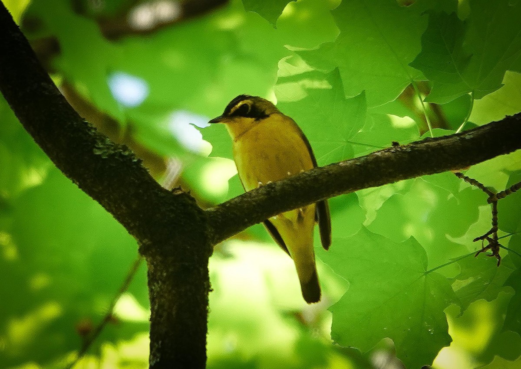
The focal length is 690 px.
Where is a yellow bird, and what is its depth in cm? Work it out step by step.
Position in the image: (272, 163)
Endpoints: (245, 95), (319, 299)
Size in pixels = √((319 − 245)² + (299 − 95)²) = 217 px
Actual size ≈ 12.3 cm
Depth = focal length × actual size ÷ size in pixels = 690 × 12.3 ÷ 217 = 39.1 cm
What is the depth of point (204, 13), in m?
0.453
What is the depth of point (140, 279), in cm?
40.4
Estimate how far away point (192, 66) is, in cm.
43.7
